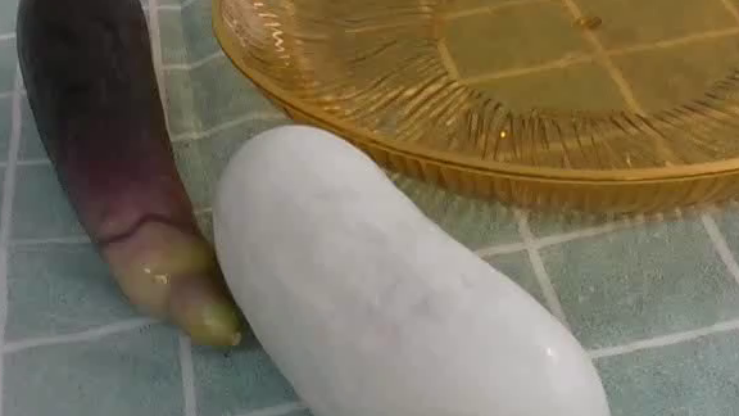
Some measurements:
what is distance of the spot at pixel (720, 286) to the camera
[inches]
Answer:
11.5 inches
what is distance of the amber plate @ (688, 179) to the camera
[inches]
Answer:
10.9 inches
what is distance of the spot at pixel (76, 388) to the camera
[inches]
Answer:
11.3 inches
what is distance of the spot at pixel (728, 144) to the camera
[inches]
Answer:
13.1 inches
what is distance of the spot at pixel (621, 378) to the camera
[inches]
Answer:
10.8 inches
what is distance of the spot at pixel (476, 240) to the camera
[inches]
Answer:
12.4 inches
